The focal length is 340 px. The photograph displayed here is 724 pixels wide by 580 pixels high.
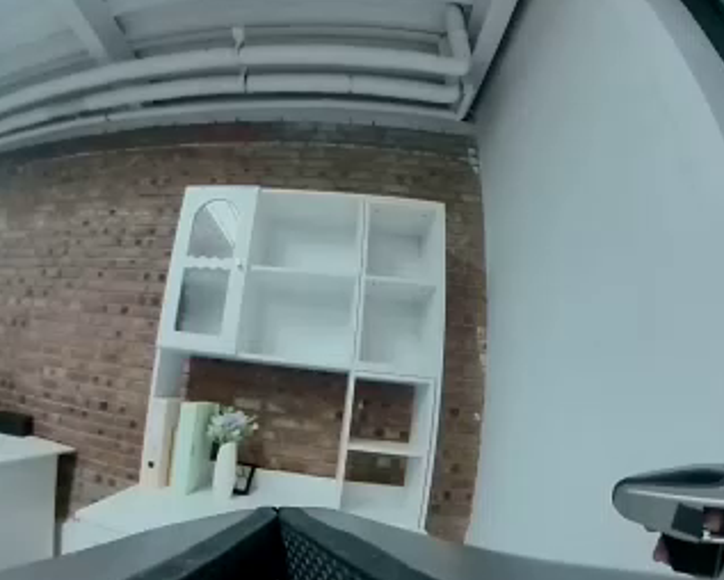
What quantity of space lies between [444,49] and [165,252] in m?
1.713

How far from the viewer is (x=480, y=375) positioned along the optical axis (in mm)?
1500

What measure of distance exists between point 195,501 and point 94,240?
141.8 centimetres

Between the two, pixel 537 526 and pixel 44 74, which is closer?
pixel 537 526

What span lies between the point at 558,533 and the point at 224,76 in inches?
86.09

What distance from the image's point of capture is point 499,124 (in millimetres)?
1596

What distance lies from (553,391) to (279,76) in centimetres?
166.5

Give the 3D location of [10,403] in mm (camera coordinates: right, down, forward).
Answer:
(-1798, 549, 1144)

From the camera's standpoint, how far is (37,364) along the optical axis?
123.3 cm

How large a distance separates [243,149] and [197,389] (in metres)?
1.237

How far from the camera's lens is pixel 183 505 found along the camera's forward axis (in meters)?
0.832

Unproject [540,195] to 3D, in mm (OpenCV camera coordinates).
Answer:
(646, -346, 1240)

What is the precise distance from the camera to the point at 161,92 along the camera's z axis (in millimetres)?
1432

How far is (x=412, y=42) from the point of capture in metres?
1.707

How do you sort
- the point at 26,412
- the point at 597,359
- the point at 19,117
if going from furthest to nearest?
the point at 19,117, the point at 26,412, the point at 597,359

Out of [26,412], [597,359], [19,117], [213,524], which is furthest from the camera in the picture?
[19,117]

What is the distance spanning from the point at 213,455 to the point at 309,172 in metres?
1.380

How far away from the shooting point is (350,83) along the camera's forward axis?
1.502 metres

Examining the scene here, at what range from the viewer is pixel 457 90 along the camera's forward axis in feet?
5.050

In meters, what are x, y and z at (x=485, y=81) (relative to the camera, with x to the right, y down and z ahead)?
(0.680, -1.096, 1.745)

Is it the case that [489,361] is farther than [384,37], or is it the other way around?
[384,37]

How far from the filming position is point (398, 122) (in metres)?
1.838
